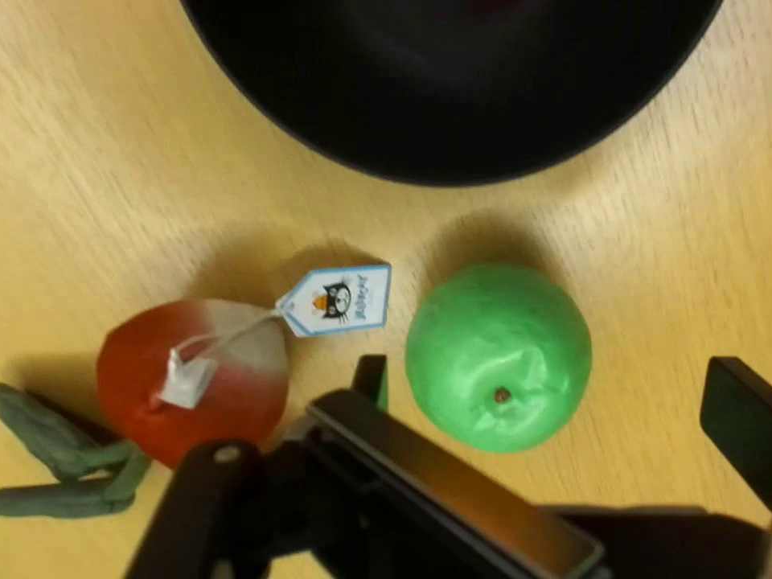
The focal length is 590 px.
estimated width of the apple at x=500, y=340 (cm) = 7.4
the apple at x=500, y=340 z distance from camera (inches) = 8.7
